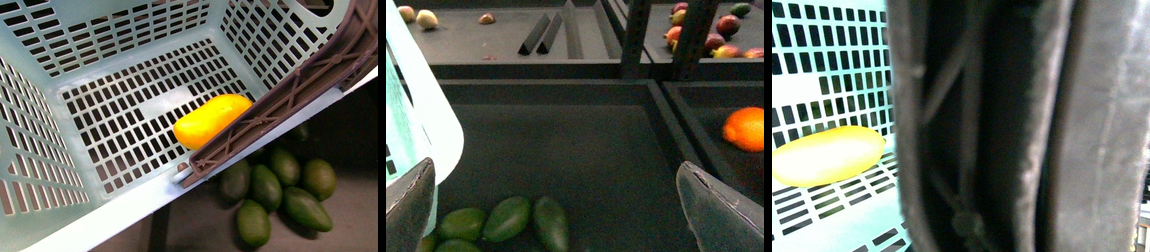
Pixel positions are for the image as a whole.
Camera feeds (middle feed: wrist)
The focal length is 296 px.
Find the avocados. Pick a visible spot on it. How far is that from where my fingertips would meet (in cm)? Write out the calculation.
Where the fingertips would meet: at (554, 170), depth ~ 10.0 cm
Avocados: at (509, 218), depth ~ 47.6 cm
Ahead = object depth - fingertip depth = 47.6 - 10.0 = 37.6 cm
Right of the fingertips ~ -4.4 cm
Down from the fingertips ~ 16.3 cm
Total distance = sqrt(ahead**2 + right**2 + down**2) = sqrt(37.6**2 + (-4.4)**2 + 16.3**2) = 41.2 cm
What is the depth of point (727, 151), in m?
0.644
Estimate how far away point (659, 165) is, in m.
0.620
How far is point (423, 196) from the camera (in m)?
0.089
